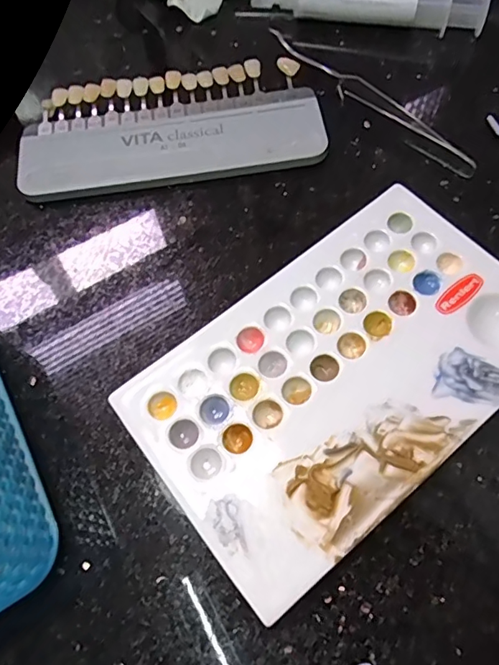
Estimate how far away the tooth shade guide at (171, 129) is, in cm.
24.9
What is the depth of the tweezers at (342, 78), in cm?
24.8
